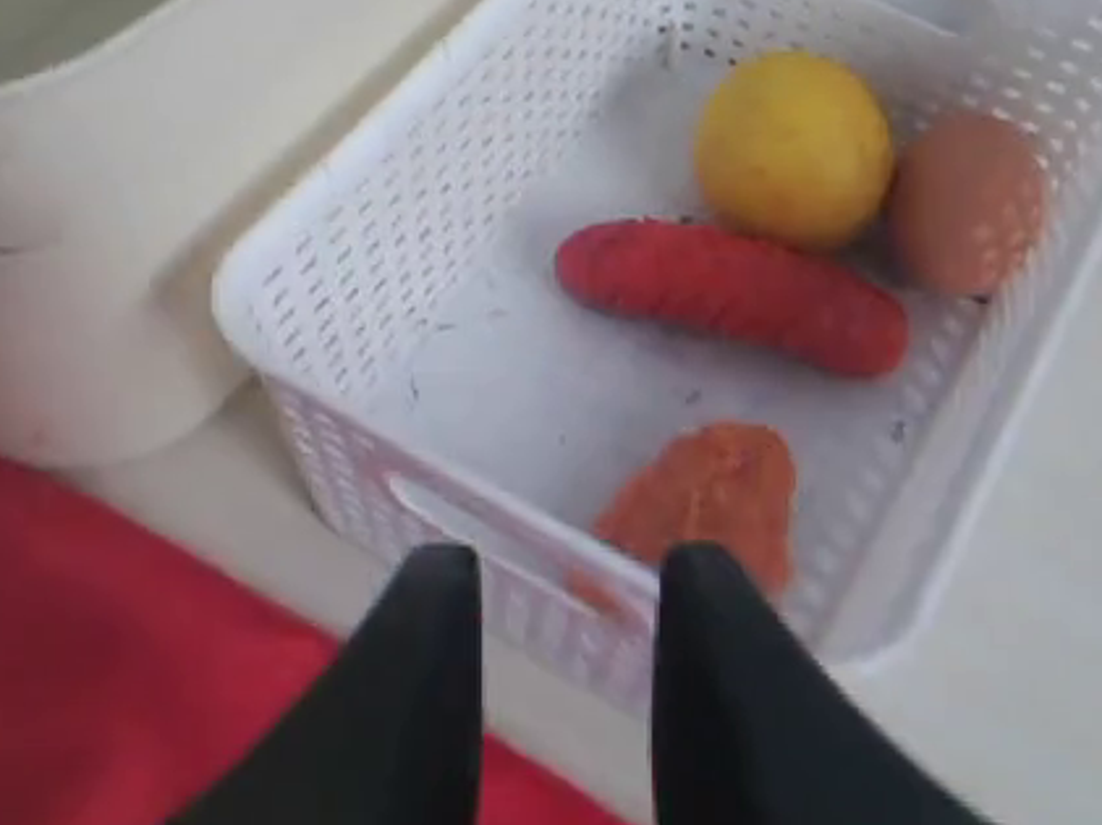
Prompt: Work out how far the egg is from the camera's viewpoint.
Response: about 13.4 in

Prompt: Hey, how wide's the lemon?
Response: about 2.1 in

Prompt: Depth to the lemon, please.
Response: about 13.2 in

Prompt: So how far is the sausage at (734, 297) from the egg at (967, 202)?
Response: about 2.6 in

Prompt: Estimate depth: the sausage.
Response: about 13.1 in

